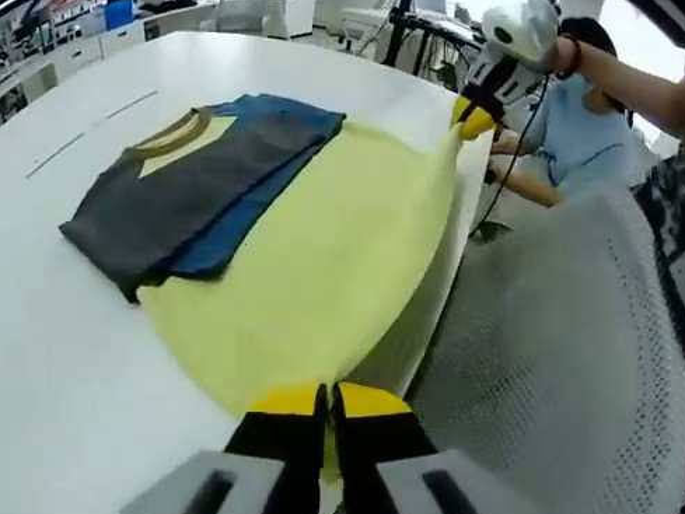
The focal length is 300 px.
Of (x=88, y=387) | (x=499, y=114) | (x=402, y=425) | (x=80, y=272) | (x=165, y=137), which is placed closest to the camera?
(x=402, y=425)

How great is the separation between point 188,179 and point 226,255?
11.0cm

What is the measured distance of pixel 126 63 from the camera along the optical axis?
1.776 ft

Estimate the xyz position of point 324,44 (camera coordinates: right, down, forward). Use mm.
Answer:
(-209, -2969, 3359)

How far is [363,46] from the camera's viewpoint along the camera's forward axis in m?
1.986

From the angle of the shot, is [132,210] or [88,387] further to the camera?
[132,210]

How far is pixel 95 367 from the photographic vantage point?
0.152 meters

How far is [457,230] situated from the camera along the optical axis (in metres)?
0.296

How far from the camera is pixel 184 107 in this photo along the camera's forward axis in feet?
1.234

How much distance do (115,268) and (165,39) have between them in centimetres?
102.3

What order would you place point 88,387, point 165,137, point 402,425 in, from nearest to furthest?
point 402,425
point 88,387
point 165,137

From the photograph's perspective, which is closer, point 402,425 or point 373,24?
point 402,425

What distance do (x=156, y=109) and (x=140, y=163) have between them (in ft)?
0.543

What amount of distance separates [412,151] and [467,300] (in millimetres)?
218

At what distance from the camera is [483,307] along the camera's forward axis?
0.220 meters

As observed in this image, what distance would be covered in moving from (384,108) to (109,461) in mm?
550

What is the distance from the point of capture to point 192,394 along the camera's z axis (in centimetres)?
16.2

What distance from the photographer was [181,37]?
710 millimetres

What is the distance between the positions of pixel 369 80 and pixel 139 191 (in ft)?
1.564

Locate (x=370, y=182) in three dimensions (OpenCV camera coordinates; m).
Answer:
(0.031, -0.080, 0.312)

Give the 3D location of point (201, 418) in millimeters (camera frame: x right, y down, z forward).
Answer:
(-90, 104, 154)

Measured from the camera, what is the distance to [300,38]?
3499 mm

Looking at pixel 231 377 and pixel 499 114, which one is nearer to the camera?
pixel 231 377
